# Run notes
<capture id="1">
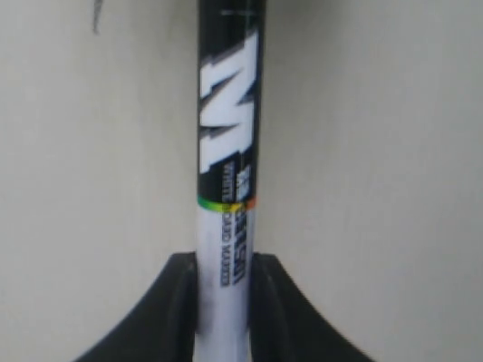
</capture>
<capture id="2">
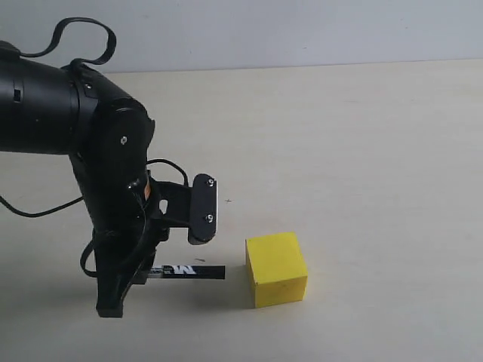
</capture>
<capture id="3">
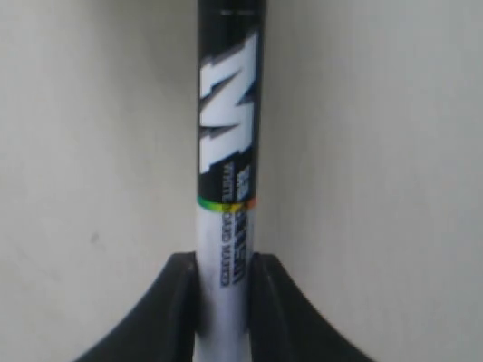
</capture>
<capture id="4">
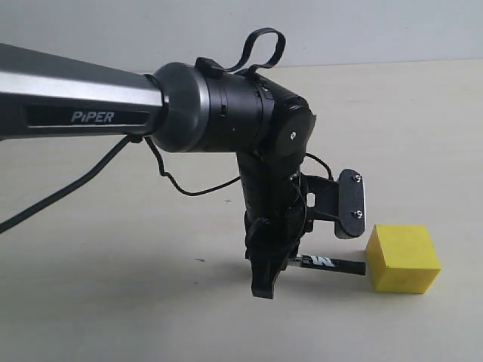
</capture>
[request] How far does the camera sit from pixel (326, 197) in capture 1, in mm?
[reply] 157mm.
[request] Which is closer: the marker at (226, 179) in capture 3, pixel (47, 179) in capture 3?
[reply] The marker at (226, 179) in capture 3.
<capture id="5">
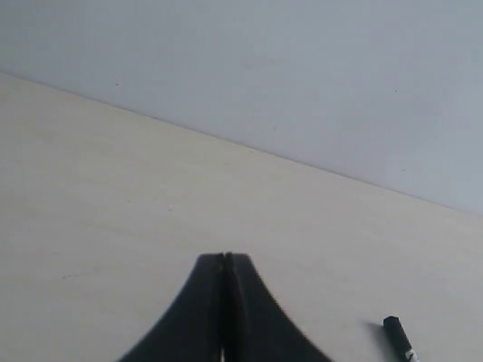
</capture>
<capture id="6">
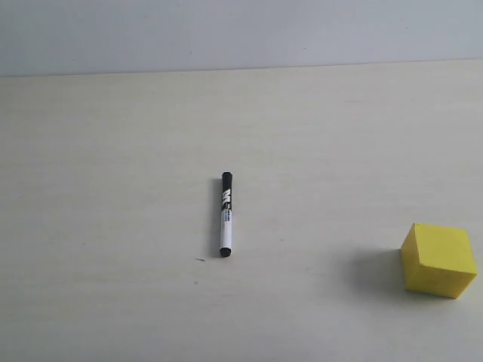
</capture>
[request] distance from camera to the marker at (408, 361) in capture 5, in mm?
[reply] 414mm.
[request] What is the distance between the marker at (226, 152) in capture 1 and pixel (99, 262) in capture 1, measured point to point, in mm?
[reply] 98mm.
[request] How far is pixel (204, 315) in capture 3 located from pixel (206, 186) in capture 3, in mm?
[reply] 32mm.
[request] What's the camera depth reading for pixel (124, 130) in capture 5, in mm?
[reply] 608mm.
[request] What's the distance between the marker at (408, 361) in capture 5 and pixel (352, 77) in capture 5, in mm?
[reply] 411mm.
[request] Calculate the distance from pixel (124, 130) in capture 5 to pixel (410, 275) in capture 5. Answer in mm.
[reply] 412mm.
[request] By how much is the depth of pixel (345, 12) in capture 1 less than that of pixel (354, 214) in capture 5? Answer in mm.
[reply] 517mm.
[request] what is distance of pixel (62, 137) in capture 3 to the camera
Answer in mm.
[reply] 131mm.
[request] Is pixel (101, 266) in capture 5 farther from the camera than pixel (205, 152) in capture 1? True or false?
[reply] True.
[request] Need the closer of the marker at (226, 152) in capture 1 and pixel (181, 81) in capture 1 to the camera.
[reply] The marker at (226, 152) in capture 1.
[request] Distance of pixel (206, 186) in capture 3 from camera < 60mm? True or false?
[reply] False.
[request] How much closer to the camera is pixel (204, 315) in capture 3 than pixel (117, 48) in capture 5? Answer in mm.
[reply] 509mm.
